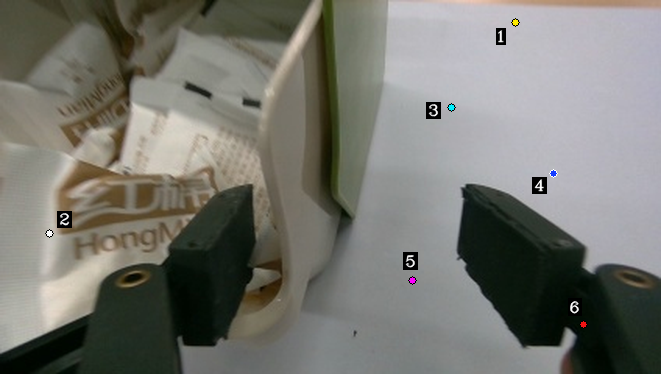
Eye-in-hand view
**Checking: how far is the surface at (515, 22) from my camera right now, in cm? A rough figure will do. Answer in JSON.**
{"value_cm": 28}

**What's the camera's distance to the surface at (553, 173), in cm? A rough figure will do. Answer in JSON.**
{"value_cm": 18}

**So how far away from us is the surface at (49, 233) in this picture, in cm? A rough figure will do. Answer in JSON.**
{"value_cm": 9}

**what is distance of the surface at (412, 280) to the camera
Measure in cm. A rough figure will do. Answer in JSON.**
{"value_cm": 16}

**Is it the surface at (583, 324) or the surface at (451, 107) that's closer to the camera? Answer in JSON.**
{"value": "surface at (583, 324)"}

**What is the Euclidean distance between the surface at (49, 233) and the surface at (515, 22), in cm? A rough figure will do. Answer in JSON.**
{"value_cm": 33}

